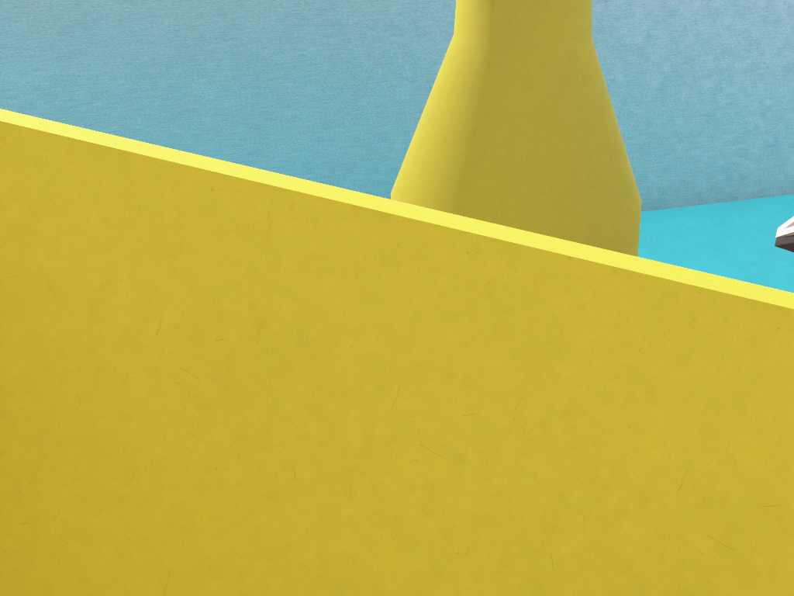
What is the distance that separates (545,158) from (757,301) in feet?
0.444

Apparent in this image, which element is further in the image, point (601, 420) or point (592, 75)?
point (592, 75)

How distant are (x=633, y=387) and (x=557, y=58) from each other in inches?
5.18

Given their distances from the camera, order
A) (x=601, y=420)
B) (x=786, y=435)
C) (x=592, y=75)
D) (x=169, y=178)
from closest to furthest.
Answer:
(x=786, y=435)
(x=601, y=420)
(x=169, y=178)
(x=592, y=75)

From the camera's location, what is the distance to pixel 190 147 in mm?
2717

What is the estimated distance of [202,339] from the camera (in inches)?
14.23

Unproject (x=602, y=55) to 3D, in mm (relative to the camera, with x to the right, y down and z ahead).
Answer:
(324, -383, 2932)

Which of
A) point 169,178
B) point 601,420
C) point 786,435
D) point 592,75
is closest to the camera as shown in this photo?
point 786,435

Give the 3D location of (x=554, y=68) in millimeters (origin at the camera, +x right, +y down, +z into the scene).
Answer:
(35, -52, 417)

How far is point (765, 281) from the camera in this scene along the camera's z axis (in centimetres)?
274.7

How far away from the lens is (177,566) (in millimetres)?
384

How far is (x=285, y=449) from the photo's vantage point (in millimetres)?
356

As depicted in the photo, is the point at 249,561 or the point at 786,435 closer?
the point at 786,435

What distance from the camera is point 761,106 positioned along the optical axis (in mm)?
3081

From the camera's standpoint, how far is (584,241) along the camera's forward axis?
420mm

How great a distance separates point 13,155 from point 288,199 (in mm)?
72

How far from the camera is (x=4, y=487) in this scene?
411mm

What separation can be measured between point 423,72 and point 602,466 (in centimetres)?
253.6

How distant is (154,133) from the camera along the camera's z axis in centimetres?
268.8

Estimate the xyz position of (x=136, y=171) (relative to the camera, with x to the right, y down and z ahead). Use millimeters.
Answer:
(-51, -24, 360)

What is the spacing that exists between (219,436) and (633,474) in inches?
3.67

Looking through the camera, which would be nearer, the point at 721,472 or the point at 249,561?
the point at 721,472
